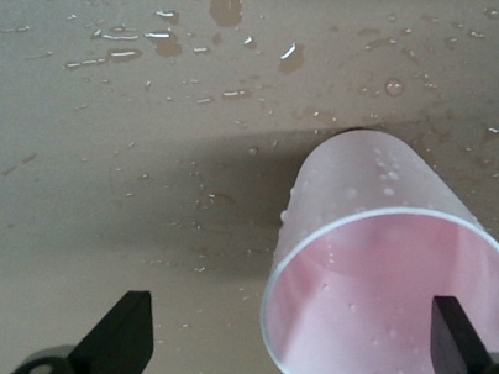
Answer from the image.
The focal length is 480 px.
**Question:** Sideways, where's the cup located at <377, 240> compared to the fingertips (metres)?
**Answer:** 0.035 m to the right.

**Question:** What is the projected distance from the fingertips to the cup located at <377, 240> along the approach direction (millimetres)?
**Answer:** 50 mm.

